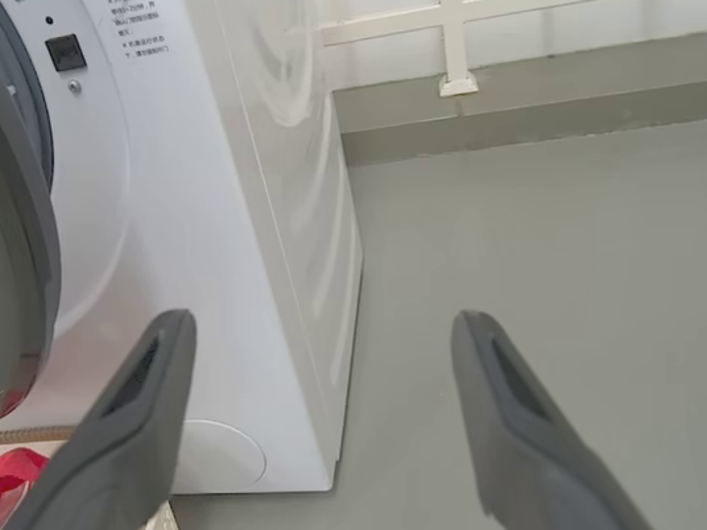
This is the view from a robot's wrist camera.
depth to point <586, 347>: 73cm
front-most of point <256, 136>, point <441, 447>: point <256, 136>
Distance (point <143, 87>, point <542, 145>): 85cm
point <542, 145> distance from lens: 112cm
